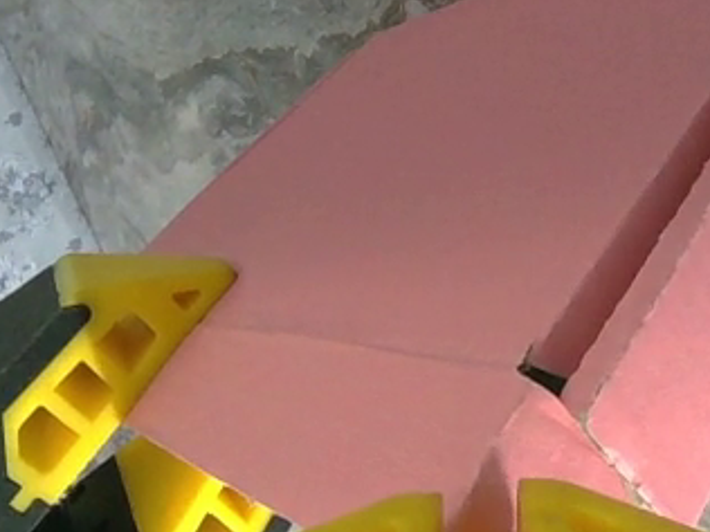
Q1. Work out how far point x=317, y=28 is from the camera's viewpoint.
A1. The camera is 13.7 inches from point x=317, y=28.

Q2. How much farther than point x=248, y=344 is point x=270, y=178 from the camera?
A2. Point x=270, y=178 is farther by 2.9 inches.

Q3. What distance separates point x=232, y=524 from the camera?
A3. Depth: 8.2 inches.

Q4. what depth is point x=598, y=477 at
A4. It's roughly 4.2 inches from the lens.

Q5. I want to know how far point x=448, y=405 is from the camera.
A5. Depth: 4.5 inches.

